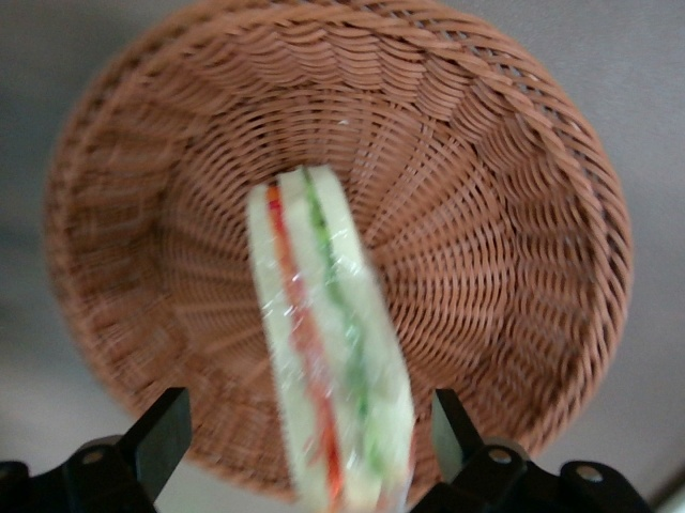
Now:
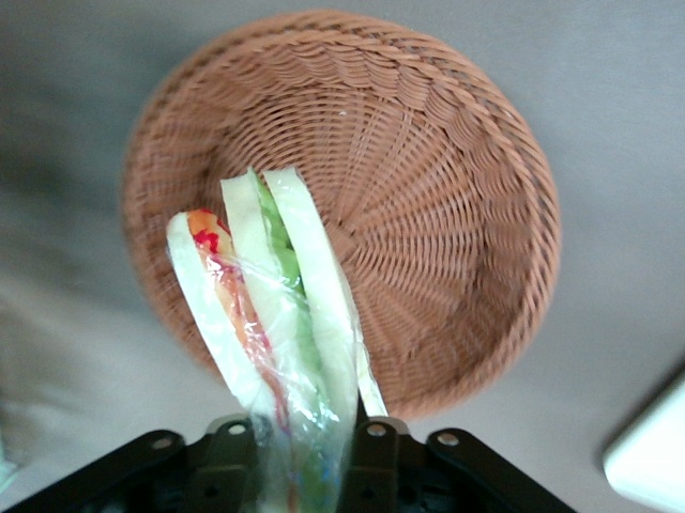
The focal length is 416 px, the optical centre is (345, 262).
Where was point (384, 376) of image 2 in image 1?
hidden
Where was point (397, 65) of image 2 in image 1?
[425, 58]
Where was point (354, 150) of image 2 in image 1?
[358, 170]
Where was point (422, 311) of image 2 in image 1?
[435, 367]
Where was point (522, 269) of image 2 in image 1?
[575, 323]
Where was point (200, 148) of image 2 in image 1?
[154, 164]
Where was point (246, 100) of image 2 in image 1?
[216, 103]
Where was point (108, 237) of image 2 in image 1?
[36, 275]
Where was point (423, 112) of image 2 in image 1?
[447, 123]
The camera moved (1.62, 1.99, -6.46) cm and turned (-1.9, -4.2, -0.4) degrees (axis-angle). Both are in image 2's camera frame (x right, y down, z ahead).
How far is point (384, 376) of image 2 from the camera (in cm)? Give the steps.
In image 1: hidden, so can't triangulate
Depth ≈ 34.3 cm
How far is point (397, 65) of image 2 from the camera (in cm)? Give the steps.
In image 1: (425, 58)
Lens distortion: small
Corrected for the turn = (425, 58) rotated by (1.9, 4.2, 0.4) degrees = (460, 38)
Parallax in x = 460 - 397 = 63 px
Pixels from centre = 460 - 345 = 115 px
Depth = (focal length × move right - pixels from centre × move ahead) / parallax = (416 × 1.62 - 115 × (-6.46)) / 63 = (673.92 - (-742.9)) / 63 = 1416.82 / 63 = 22.5 cm
